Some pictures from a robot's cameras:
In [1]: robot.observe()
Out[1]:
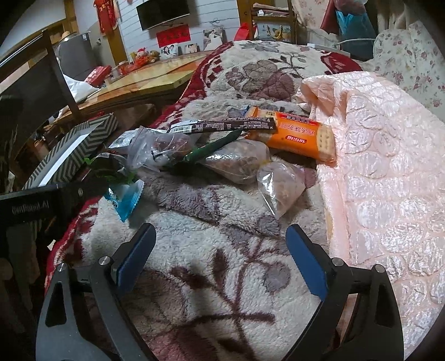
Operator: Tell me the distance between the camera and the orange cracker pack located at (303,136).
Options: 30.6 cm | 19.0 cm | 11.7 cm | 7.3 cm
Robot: 19.0 cm
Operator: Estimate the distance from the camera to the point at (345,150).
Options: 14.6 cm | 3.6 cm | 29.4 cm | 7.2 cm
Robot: 14.6 cm
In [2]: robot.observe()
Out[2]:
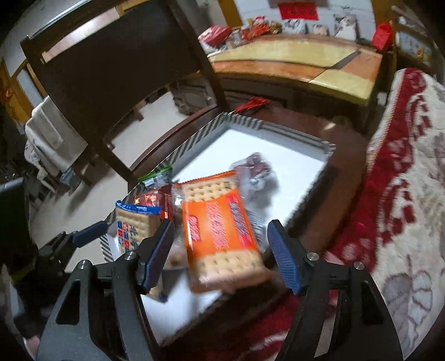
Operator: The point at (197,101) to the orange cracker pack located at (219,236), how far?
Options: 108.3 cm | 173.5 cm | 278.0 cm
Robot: 108.3 cm
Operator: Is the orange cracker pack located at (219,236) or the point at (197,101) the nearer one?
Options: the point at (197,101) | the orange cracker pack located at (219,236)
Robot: the orange cracker pack located at (219,236)
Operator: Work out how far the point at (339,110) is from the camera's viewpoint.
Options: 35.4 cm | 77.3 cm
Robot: 35.4 cm
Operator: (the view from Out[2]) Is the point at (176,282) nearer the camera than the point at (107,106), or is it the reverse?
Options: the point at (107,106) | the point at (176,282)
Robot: the point at (176,282)
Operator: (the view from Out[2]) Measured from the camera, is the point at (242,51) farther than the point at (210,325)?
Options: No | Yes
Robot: Yes
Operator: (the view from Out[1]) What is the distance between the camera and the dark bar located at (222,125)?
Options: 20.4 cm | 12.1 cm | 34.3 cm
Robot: 20.4 cm
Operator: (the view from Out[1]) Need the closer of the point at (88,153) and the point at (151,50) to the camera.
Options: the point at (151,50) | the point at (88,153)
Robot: the point at (88,153)
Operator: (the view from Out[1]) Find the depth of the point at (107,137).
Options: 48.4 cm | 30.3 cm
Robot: 30.3 cm
